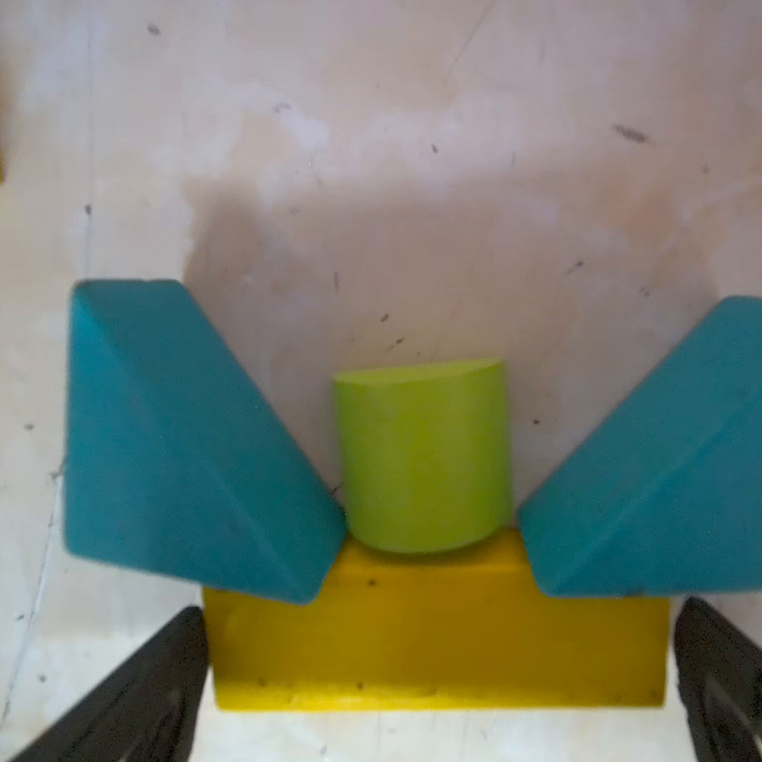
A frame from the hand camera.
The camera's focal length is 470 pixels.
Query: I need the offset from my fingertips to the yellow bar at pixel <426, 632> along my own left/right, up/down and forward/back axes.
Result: left by 0.2 cm, up by 0.5 cm, back by 0.2 cm
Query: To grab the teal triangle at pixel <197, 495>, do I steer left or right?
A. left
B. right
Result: A
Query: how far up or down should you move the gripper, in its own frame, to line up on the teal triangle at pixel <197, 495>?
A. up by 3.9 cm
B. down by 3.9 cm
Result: A
